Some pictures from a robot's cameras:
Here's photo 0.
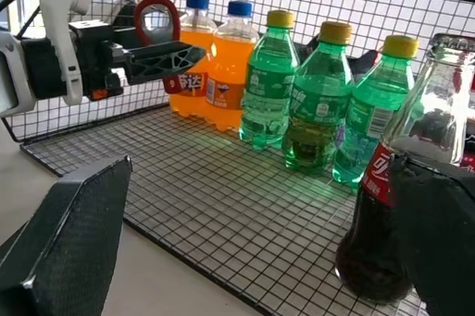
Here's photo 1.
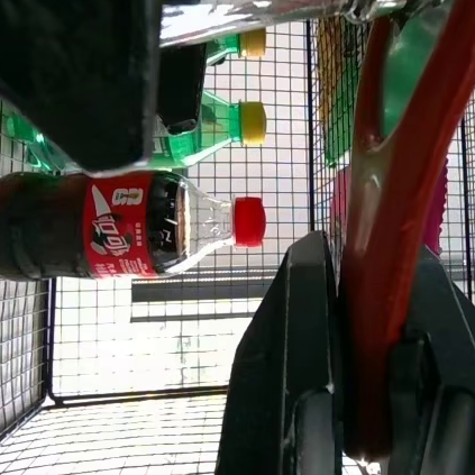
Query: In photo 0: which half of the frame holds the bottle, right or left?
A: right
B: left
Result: A
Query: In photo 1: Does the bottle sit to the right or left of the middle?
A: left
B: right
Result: A
